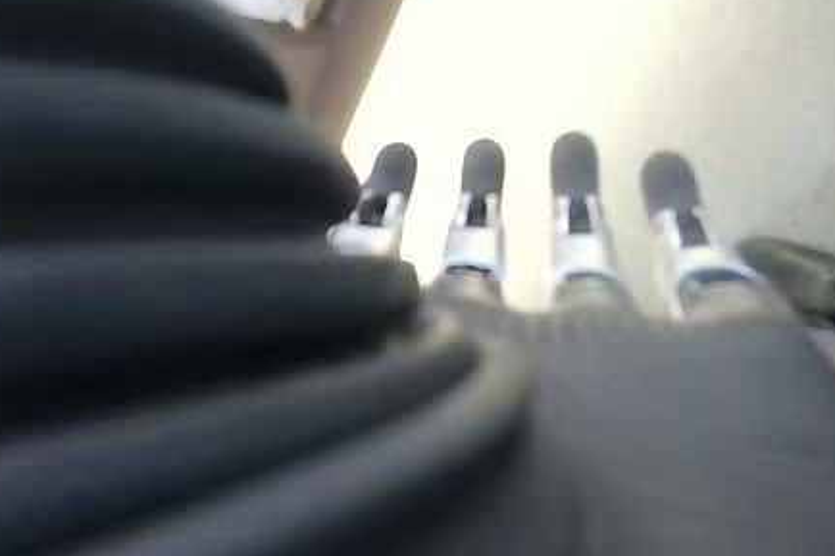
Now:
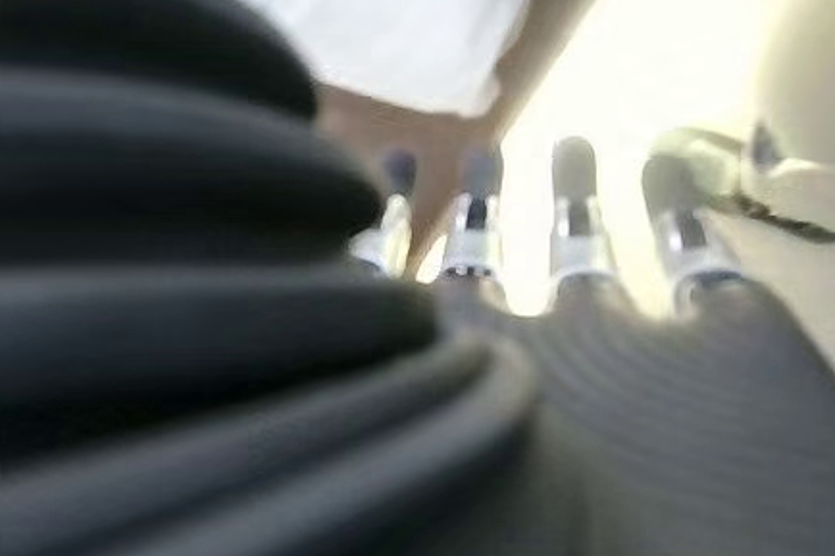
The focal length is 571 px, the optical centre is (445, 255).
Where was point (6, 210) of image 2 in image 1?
on the gripper
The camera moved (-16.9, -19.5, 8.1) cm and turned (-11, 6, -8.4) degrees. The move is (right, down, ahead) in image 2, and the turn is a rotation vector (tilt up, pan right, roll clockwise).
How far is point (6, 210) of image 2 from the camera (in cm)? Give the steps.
Match in image 1: it moves with the camera, so can't triangulate
Estimated depth ≈ 5.4 cm
